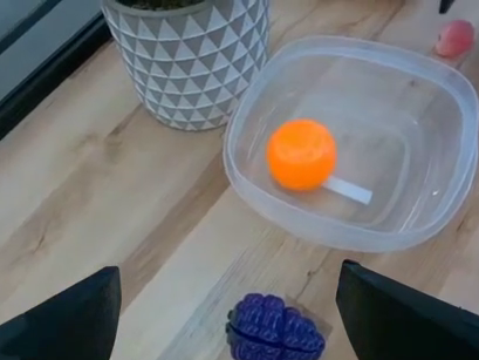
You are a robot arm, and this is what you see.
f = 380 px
Suppose someone at the camera is told the orange toy fruit @ (300, 153) is leftward of the small pink-red toy fruit @ (453, 45). Were they told the truth?
Answer: yes
If the robot collected items in top-down order as shown in the photo, which of the orange toy fruit @ (300, 153) or the small pink-red toy fruit @ (453, 45) would be collected earlier?
Answer: the small pink-red toy fruit
Turn this photo 90° to the right: does the orange toy fruit @ (300, 153) end up below or above the small pink-red toy fruit @ (453, 45)?
Answer: above
